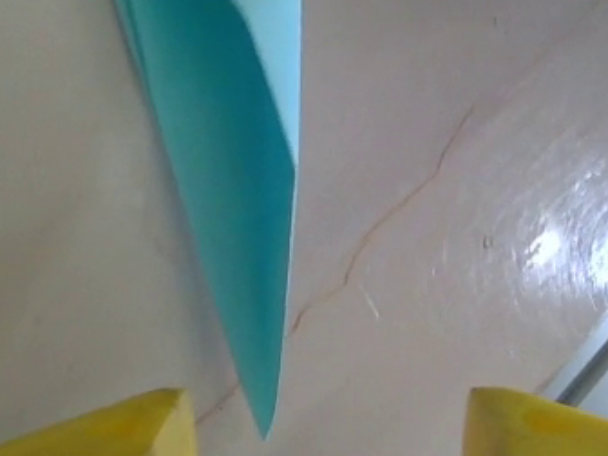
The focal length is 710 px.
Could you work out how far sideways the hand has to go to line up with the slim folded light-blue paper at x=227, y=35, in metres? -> Around 0.016 metres left.
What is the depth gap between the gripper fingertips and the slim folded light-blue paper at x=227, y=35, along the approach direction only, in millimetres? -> About 39 millimetres, forward only.
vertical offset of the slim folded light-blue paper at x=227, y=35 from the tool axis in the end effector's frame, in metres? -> Go 0.041 metres up.
